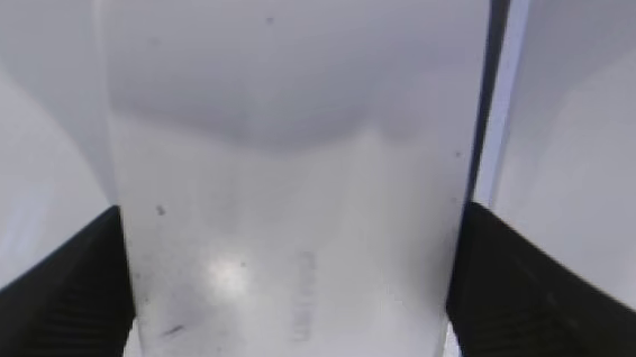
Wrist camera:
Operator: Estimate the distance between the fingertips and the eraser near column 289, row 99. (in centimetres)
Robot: 4.0 centimetres
